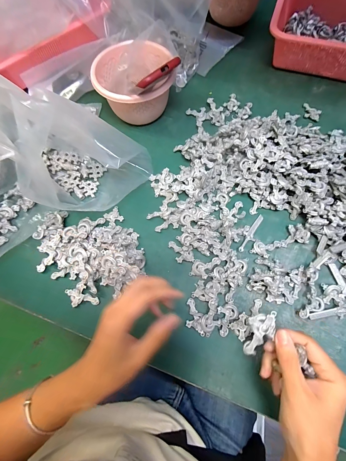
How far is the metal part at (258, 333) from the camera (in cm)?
23.9
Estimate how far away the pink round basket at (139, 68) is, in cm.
43.4
